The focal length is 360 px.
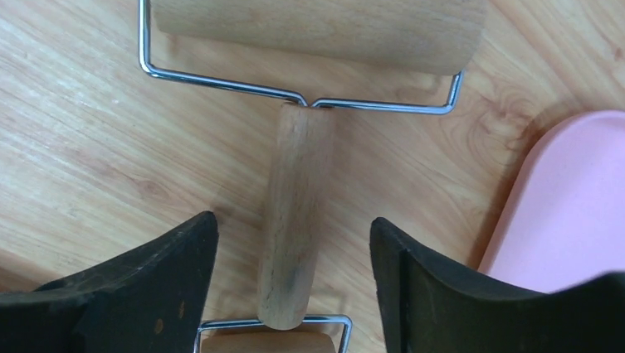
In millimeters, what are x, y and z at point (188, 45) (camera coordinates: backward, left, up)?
(-129, 45, 48)

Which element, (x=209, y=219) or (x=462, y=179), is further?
(x=462, y=179)

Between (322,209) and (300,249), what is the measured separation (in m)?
0.017

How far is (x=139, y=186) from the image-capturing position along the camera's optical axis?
0.140 metres

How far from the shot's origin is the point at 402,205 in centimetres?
16.6

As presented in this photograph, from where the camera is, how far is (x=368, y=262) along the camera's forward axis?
0.172 metres

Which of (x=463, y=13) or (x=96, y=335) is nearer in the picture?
(x=96, y=335)

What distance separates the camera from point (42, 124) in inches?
5.01

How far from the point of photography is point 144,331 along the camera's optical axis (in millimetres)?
81

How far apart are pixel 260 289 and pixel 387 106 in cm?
9.1

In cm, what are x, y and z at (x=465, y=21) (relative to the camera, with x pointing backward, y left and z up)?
(-11.5, -4.9, 5.0)

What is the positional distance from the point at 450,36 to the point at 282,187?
76 mm

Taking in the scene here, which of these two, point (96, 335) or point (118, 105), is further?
point (118, 105)

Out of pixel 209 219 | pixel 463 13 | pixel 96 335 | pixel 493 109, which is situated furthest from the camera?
pixel 493 109

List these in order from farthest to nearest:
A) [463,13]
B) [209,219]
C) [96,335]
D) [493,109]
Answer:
[493,109] → [209,219] → [463,13] → [96,335]

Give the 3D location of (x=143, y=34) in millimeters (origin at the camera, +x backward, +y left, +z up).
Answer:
(-124, 60, 50)

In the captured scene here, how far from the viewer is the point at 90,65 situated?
12.4cm

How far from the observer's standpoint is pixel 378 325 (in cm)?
18.5

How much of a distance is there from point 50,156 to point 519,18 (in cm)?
19.5

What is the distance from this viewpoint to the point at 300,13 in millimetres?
108

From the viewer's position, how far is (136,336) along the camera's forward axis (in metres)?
0.077

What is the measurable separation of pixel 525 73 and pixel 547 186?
0.057 meters

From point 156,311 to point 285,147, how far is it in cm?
6.4
